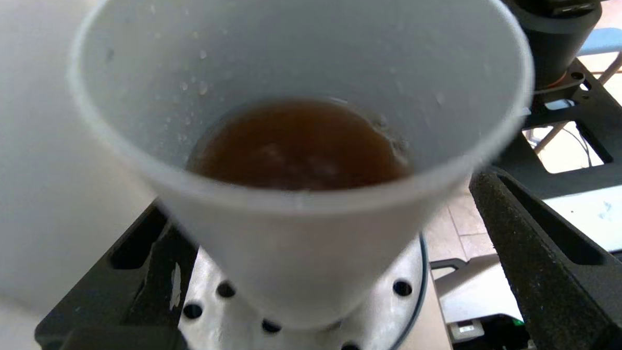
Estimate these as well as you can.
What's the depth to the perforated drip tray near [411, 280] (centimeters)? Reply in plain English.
The perforated drip tray near [411, 280] is at a depth of 14.5 centimeters.
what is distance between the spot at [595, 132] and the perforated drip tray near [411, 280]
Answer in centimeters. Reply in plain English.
The Euclidean distance from the spot at [595, 132] to the perforated drip tray near [411, 280] measures 30.1 centimeters.
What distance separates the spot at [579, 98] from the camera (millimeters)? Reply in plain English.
In this image, the depth of the spot at [579, 98] is roughly 344 millimeters.
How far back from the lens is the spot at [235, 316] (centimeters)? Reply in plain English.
The spot at [235, 316] has a depth from the camera of 13.6 centimeters.
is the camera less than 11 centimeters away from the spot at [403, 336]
No
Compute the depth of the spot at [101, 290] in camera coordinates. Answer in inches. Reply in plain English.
In this image, the depth of the spot at [101, 290] is roughly 2.8 inches.
